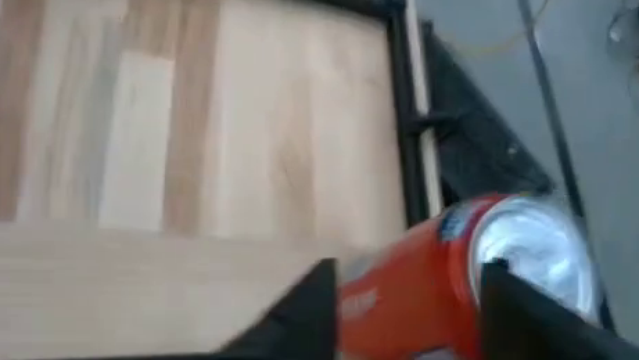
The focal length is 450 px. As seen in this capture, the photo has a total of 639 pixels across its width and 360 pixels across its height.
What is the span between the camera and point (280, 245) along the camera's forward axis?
242mm

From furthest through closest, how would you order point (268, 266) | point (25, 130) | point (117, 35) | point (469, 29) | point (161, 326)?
point (469, 29) → point (117, 35) → point (25, 130) → point (268, 266) → point (161, 326)

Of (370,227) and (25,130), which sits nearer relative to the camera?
(25,130)

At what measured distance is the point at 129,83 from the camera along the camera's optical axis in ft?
1.317

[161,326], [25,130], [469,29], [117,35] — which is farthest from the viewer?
[469,29]

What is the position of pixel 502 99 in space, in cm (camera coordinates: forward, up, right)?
(175.3, 32.6, 73.5)

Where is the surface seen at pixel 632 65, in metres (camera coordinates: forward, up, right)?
(2.170, 0.593, 1.610)

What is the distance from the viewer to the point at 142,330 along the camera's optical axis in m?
0.208

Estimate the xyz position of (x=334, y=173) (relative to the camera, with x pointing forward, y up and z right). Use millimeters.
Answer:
(433, 6, 16)

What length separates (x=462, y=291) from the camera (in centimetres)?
14.9

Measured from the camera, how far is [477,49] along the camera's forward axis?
180.9 cm

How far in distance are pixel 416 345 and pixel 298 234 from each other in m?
0.232

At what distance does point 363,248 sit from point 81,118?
0.852 ft

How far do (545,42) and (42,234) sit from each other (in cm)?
222.0

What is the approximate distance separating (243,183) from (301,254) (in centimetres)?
17.1

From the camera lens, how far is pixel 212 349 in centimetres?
21.3

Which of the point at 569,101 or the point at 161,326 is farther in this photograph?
the point at 569,101

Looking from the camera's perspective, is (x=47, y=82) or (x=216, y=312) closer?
(x=216, y=312)

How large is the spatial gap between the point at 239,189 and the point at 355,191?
0.110 m

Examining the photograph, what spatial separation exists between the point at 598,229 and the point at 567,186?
208 mm

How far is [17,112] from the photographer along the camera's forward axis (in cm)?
36.5

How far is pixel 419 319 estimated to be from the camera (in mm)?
170

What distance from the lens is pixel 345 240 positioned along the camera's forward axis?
0.413m
